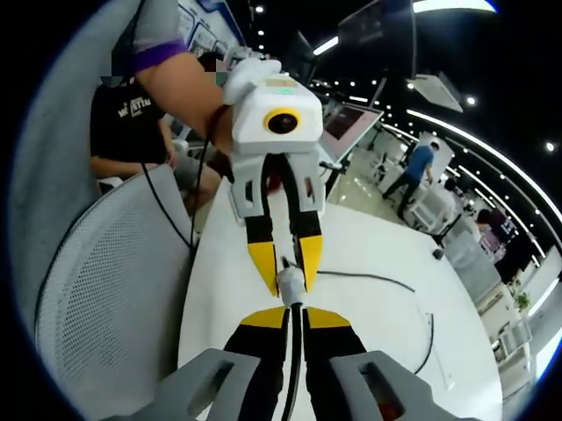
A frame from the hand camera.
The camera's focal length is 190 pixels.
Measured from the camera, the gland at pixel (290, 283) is 13.4 cm away.
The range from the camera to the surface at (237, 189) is 15.6 cm.
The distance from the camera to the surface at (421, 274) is 55.0 cm.
